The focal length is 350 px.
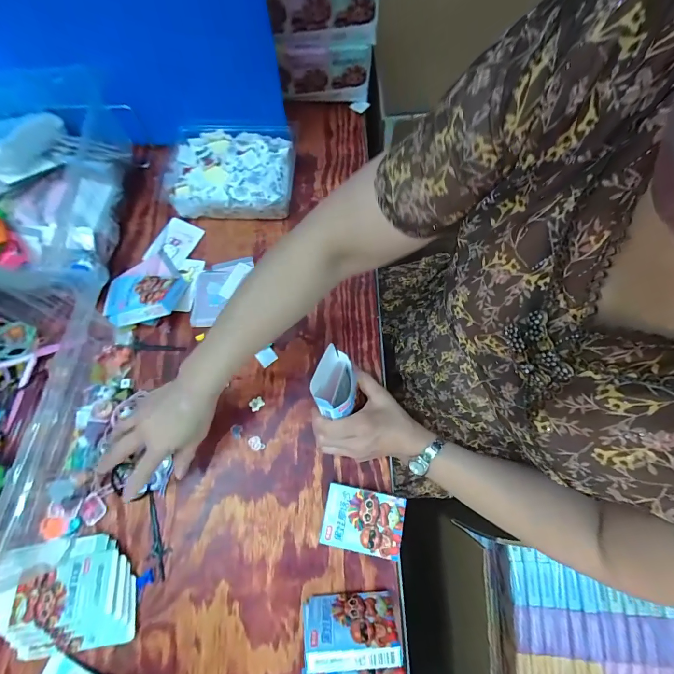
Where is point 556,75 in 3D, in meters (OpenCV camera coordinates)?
(0.113, -0.134, 0.179)

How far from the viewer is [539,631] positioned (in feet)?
1.907

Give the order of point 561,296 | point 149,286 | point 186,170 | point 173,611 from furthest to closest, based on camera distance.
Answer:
1. point 186,170
2. point 149,286
3. point 173,611
4. point 561,296

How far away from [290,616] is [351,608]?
0.246 feet

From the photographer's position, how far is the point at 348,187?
308 millimetres

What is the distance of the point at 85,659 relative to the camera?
0.386m

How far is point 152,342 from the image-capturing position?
516mm

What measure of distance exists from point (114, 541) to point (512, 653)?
2.203ft

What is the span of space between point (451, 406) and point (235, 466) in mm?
288

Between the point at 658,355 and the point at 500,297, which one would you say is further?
the point at 500,297

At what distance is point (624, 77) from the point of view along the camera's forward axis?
17.1cm

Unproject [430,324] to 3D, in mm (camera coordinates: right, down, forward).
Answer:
(122, -16, 454)

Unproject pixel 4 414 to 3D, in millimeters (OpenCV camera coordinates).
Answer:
(-468, 109, 490)

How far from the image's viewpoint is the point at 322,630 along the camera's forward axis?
350 millimetres

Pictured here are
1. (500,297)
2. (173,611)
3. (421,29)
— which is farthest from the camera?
(421,29)

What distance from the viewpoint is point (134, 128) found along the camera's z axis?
625mm

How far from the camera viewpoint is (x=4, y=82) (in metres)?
0.543

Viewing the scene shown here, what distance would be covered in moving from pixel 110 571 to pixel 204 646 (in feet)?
0.448

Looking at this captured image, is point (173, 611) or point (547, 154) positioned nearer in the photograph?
point (547, 154)

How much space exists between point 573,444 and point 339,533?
276 millimetres

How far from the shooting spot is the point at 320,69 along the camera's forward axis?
61.1cm

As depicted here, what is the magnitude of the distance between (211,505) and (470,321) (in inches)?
14.95
